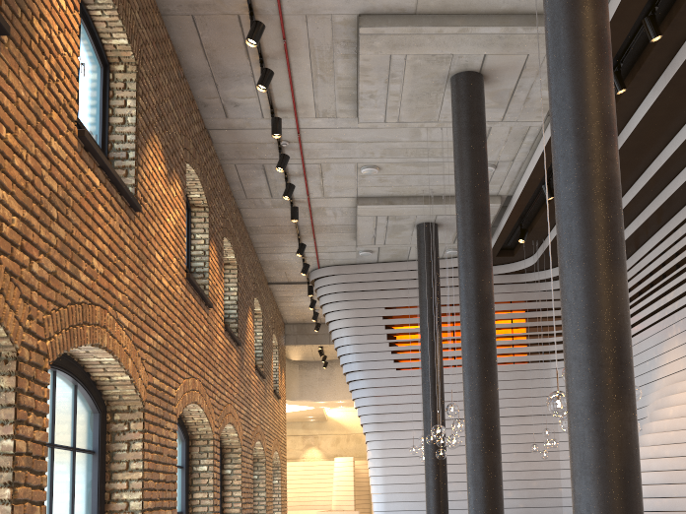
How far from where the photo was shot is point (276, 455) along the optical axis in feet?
68.3

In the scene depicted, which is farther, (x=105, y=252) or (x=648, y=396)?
(x=648, y=396)

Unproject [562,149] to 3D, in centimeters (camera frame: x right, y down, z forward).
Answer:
(124, -61, 496)

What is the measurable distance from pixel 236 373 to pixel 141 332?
6112 millimetres

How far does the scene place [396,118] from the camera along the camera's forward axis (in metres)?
11.0

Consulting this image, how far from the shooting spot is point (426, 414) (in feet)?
46.5

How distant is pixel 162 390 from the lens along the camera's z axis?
8329mm

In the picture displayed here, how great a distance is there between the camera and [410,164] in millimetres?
12871

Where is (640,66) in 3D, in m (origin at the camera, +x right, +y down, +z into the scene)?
(3.26, -2.08, 9.70)

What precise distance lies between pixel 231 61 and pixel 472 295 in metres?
3.69

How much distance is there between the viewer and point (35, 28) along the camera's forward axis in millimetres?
5387

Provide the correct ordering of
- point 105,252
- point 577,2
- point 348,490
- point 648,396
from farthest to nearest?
point 348,490 → point 648,396 → point 105,252 → point 577,2

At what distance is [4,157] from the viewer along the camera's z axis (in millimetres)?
4803

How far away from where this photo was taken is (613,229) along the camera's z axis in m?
4.76

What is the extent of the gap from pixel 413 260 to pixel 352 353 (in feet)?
7.54

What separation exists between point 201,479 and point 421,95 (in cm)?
549

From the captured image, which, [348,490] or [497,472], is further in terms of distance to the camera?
[348,490]

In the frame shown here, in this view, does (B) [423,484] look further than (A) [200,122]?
Yes

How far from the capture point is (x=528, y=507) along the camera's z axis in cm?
1695

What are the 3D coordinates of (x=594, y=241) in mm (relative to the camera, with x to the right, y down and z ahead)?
(1376, -85, 4729)

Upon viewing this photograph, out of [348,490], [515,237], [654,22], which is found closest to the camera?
[654,22]

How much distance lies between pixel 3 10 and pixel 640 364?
11.7m

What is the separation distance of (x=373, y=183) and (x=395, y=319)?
4.85 metres
